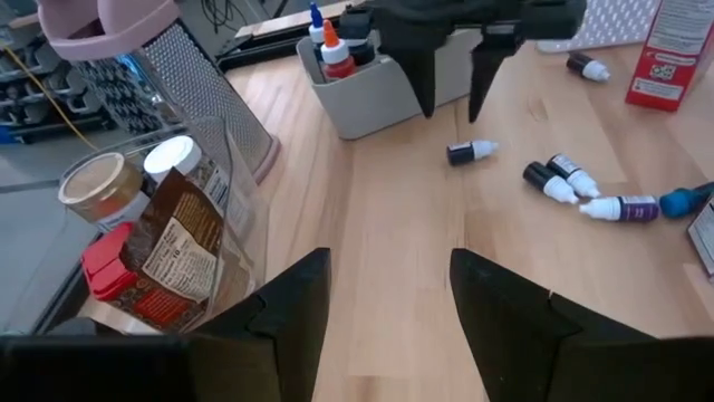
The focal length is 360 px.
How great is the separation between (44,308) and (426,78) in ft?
1.410

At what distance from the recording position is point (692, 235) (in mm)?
235

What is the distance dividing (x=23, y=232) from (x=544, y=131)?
104.42 inches

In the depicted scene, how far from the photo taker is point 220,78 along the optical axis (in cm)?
37.1

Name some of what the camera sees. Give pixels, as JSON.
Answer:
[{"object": "clear plastic bin", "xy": [240, 190]}]

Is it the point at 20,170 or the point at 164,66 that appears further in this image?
the point at 20,170

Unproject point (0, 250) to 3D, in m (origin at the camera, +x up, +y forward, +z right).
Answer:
(-0.253, 1.948, -1.955)

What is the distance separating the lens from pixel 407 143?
1.290 ft

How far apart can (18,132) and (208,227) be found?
11.565ft

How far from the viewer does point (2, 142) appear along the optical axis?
2.836 meters

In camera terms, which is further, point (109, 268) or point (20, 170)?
point (20, 170)

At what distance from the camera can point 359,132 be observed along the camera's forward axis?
0.407 meters

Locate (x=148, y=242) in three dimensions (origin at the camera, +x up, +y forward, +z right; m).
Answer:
(-0.025, 0.233, -0.137)

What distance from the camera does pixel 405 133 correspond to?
1.328 feet

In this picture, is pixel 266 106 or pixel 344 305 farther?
pixel 266 106

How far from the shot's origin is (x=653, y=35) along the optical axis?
0.294 metres

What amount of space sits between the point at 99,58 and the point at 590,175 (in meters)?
0.427

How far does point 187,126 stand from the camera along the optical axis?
34.1 cm
